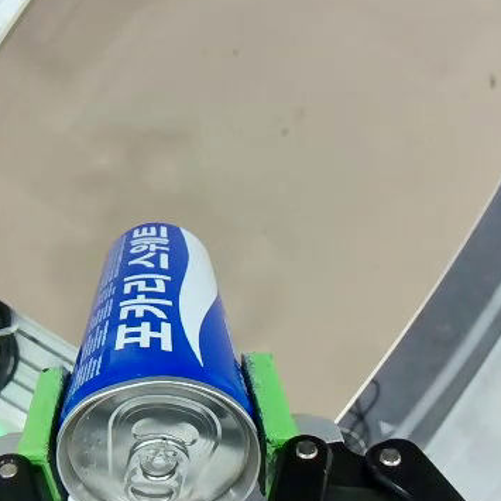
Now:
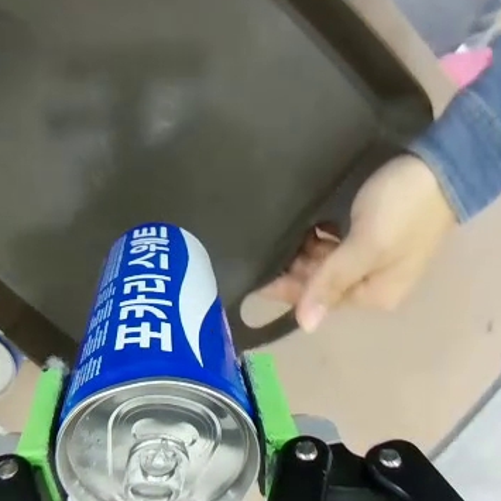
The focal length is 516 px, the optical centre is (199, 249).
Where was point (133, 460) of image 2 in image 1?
moved
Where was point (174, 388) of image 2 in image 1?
moved
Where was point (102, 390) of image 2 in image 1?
on the gripper
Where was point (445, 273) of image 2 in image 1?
[423, 15]
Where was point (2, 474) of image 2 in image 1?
on the gripper
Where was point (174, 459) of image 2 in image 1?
moved
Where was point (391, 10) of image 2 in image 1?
out of view
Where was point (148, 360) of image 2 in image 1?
on the gripper
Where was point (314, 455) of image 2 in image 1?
on the gripper
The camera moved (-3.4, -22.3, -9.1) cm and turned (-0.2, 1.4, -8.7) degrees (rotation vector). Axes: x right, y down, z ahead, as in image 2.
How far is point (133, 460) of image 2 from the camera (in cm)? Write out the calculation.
In image 1: it moved, so can't triangulate
Depth ≈ 11.2 cm
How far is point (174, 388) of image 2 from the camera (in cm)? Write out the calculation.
In image 1: it moved, so can't triangulate
Depth ≈ 10.9 cm
